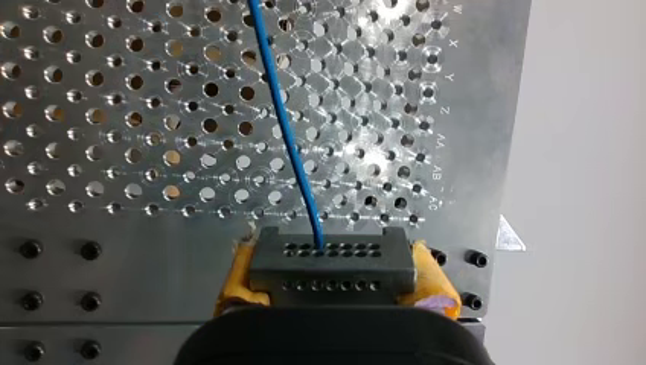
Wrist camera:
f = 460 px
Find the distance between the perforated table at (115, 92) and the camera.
About 0.249 meters.

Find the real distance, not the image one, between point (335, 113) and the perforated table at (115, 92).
Around 0.123 meters, point to point.

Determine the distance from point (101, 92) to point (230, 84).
Approximately 0.068 meters.

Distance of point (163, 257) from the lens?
It's 0.270 meters away.

